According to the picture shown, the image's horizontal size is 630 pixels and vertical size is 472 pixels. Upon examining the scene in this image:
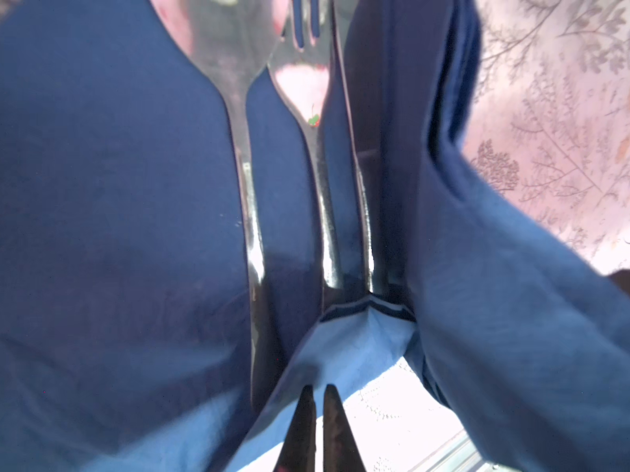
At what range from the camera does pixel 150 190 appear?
2.99 inches

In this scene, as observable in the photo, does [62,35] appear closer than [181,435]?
Yes

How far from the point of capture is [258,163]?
86 mm

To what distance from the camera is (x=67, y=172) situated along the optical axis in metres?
0.07

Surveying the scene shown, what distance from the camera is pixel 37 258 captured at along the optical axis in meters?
0.07

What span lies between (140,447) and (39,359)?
1.76 inches

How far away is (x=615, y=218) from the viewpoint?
0.24 metres

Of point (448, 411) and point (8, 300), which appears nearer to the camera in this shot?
point (8, 300)

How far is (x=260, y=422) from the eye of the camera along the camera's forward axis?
3.55 inches

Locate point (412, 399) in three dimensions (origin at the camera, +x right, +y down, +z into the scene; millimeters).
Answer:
(63, 100, 166)

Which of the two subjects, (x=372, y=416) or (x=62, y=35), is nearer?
(x=62, y=35)

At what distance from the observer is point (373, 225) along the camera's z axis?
0.11 metres

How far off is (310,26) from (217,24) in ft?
0.09

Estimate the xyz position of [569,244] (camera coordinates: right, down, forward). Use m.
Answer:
(0.212, 0.007, 0.214)

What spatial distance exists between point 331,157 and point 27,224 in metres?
0.08

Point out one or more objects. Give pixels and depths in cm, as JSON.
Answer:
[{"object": "paper napkin", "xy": [76, 203], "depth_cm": 6.9}, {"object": "utensils", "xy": [325, 245], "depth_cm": 10.4}]

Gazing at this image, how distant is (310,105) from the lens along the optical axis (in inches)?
3.44

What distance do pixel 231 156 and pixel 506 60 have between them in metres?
0.14
